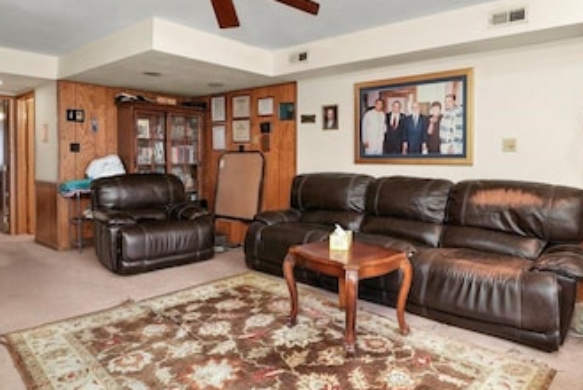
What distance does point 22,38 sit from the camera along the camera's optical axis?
4.30m

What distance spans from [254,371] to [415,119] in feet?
9.32

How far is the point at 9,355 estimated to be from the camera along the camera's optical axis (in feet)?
8.32

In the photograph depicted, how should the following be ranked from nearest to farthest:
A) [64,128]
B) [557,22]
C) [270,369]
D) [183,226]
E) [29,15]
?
[270,369]
[557,22]
[29,15]
[183,226]
[64,128]

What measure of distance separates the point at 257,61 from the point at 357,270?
9.91ft

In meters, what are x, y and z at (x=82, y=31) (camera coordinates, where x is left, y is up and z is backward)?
(1.98, 1.60, -4.01)

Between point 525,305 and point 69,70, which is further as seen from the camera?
point 69,70

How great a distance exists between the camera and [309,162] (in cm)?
505

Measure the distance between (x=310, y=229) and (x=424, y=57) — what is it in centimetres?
194

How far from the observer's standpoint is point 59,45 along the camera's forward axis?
4546mm

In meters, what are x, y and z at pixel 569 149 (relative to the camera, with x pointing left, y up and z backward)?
(-2.23, 0.37, -3.11)

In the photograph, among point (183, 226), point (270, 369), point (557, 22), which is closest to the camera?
point (270, 369)

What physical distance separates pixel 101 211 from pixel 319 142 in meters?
2.49

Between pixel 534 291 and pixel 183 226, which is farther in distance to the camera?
pixel 183 226

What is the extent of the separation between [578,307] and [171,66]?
14.0ft

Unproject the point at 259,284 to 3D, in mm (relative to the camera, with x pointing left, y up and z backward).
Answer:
(254, -765, -3728)

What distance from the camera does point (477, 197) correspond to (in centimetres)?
333

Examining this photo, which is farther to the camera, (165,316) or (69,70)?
(69,70)

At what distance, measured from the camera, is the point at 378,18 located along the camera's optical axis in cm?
352

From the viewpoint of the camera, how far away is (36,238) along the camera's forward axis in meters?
5.84

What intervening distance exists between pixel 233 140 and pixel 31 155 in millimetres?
2746

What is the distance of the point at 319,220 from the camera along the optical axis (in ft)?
13.9

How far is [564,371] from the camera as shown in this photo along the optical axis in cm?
219
